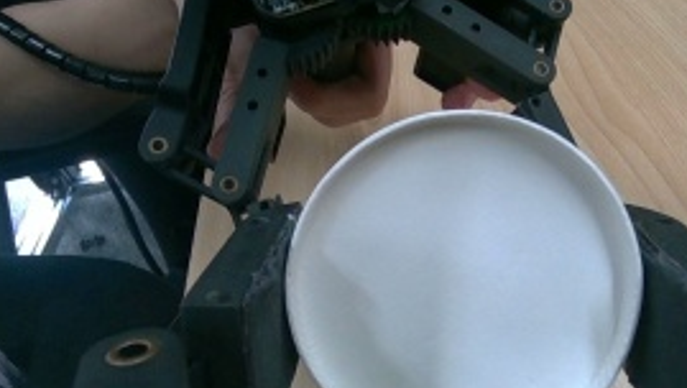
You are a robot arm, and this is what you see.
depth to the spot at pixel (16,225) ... 142 centimeters.
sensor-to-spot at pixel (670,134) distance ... 26 centimeters.
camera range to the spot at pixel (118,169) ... 47 centimeters.
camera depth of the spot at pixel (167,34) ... 30 centimeters.
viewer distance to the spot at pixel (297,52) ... 17 centimeters.
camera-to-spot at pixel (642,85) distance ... 29 centimeters.
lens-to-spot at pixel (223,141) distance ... 17 centimeters.
